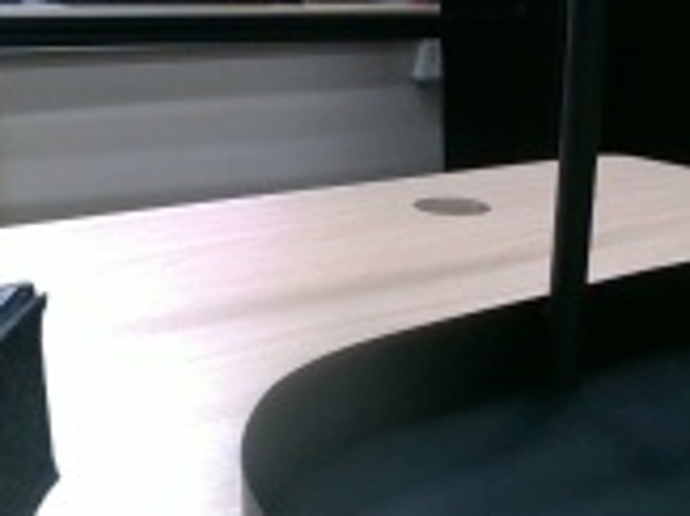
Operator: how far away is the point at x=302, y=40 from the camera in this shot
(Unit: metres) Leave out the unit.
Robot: 1.55
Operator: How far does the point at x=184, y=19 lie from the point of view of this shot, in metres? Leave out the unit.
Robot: 1.44
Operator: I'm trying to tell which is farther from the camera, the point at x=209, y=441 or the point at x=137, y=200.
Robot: point at x=137, y=200
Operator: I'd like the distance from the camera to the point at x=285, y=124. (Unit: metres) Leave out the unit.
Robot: 1.66
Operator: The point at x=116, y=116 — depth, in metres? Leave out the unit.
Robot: 1.51
